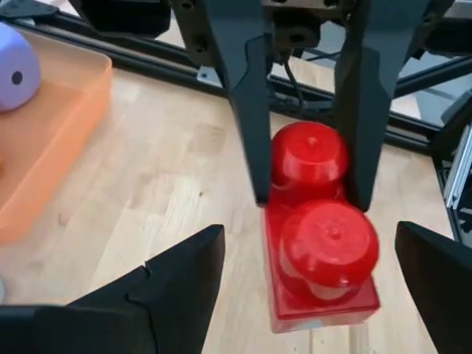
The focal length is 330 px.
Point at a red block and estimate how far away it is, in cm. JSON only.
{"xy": [321, 239], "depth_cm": 8.6}
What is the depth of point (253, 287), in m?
0.368
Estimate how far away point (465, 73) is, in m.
0.466
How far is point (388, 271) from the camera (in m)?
0.430
